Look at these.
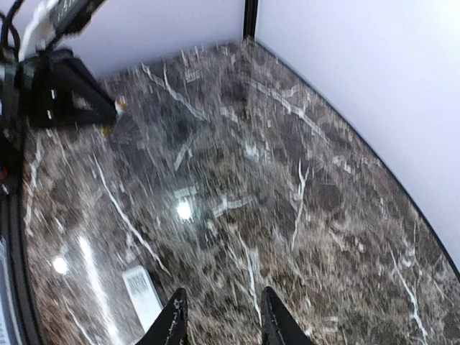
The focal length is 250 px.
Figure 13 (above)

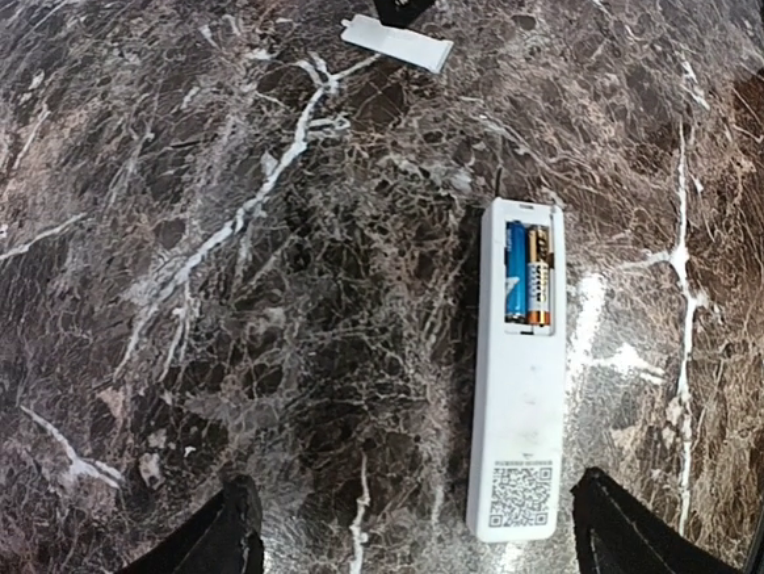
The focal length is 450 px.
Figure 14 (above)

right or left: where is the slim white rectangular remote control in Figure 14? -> right
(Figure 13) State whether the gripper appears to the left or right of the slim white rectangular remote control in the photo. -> right
